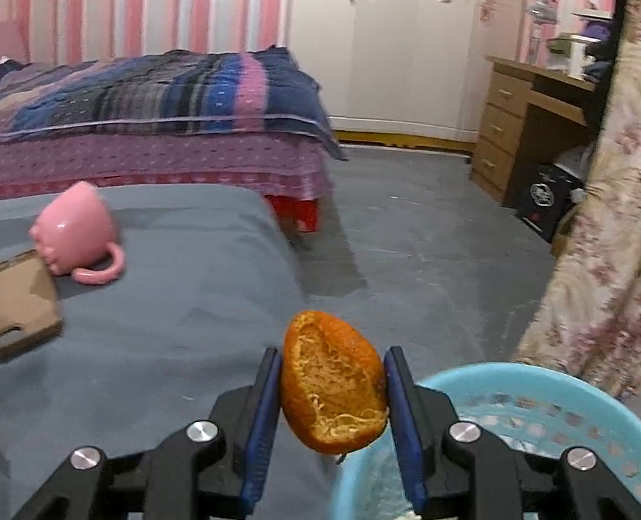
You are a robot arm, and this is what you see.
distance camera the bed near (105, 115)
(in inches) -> 38 in
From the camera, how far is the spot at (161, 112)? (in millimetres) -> 987 mm
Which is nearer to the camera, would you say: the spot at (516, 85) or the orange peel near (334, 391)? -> the orange peel near (334, 391)
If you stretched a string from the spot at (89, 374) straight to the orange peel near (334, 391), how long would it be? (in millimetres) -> 214 mm
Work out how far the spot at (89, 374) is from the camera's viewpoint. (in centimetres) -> 23 cm
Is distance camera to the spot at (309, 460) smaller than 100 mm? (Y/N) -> N
